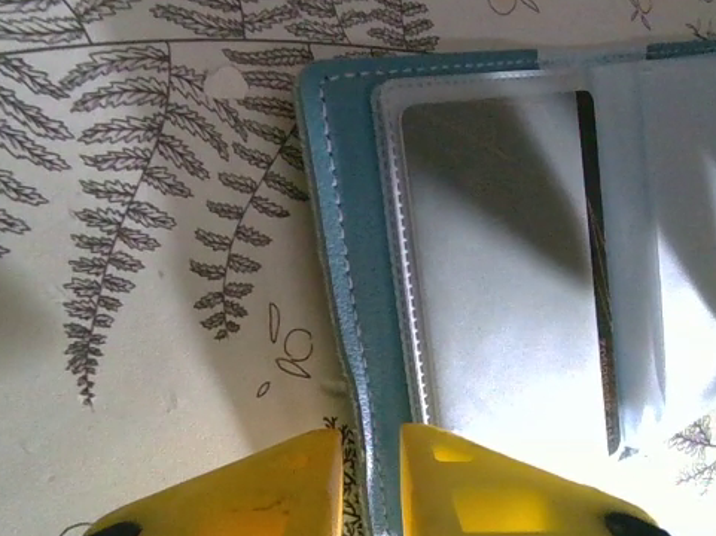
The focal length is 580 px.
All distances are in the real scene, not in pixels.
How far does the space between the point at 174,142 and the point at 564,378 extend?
0.312 ft

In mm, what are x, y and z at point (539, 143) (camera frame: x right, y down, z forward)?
(38, -26, 119)

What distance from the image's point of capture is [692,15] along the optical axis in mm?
162

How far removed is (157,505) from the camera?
69 millimetres

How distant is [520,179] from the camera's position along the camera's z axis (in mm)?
117

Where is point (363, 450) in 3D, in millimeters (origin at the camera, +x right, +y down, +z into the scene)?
(1, 34, 109)

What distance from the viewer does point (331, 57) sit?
0.106 metres

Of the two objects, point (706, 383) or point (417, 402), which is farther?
point (706, 383)

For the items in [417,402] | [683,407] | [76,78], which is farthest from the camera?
[683,407]

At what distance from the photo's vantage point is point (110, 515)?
2.66 inches

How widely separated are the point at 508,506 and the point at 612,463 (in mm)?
85

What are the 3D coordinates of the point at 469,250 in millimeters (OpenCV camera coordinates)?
(22, -3, 112)

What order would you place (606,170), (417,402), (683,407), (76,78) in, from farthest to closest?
(683,407)
(606,170)
(417,402)
(76,78)

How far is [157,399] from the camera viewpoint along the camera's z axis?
9.4cm

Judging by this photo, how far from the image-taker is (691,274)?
0.153 metres

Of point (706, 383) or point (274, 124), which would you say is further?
point (706, 383)

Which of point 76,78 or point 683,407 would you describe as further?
point 683,407

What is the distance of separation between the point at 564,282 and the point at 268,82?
0.247 feet

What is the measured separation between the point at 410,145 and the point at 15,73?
2.48 inches

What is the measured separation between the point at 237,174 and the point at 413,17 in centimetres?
5.0

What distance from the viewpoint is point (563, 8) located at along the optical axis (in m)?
0.135

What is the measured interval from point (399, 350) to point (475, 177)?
3.6cm

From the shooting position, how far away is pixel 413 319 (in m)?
0.107
